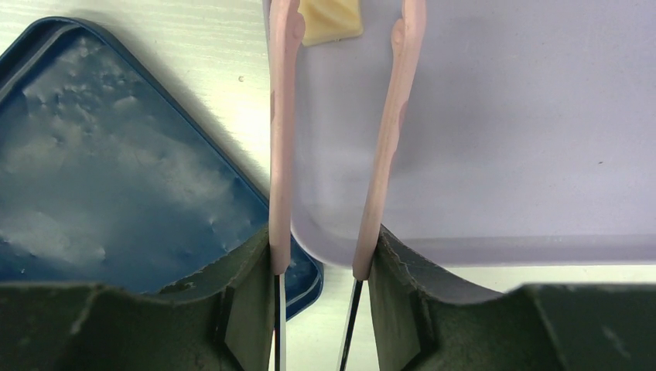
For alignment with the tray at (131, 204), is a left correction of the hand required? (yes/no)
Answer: Yes
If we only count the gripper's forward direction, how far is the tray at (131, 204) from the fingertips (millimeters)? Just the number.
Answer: 25
